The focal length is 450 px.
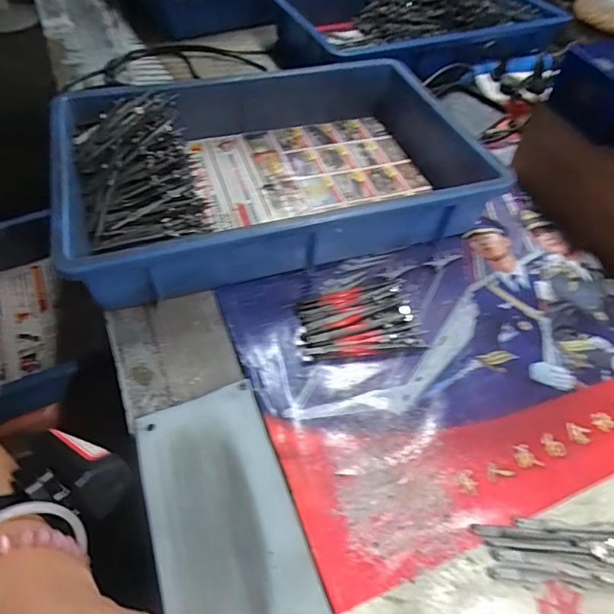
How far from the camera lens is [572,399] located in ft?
1.26

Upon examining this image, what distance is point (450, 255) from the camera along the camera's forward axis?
486mm

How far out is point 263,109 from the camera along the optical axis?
1.948ft

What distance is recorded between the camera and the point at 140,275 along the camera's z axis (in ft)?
1.24

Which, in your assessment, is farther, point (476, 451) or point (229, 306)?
point (229, 306)

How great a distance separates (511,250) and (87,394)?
1.736 ft

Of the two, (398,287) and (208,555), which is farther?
(398,287)

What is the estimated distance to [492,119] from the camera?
0.64 m

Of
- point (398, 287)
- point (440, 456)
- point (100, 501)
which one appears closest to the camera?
point (100, 501)

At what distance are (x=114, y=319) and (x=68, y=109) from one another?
0.875 feet

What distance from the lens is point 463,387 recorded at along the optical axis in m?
0.39

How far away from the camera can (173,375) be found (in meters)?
0.38

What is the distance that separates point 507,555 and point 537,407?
12.6 centimetres

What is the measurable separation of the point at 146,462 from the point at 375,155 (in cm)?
46.2

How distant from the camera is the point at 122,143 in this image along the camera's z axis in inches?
19.34

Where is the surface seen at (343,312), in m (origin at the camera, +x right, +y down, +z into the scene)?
(0.034, 0.005, 0.416)

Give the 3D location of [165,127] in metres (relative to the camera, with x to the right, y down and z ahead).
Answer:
(-0.156, -0.198, 0.491)

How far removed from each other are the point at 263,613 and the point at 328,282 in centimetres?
28.4

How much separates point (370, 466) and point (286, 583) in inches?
3.87

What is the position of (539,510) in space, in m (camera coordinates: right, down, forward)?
(0.170, 0.149, 0.327)

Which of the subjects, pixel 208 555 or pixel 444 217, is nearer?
pixel 208 555

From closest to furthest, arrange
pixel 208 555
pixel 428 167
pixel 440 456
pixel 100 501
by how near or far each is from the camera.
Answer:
1. pixel 100 501
2. pixel 208 555
3. pixel 440 456
4. pixel 428 167

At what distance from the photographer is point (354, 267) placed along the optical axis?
472 millimetres
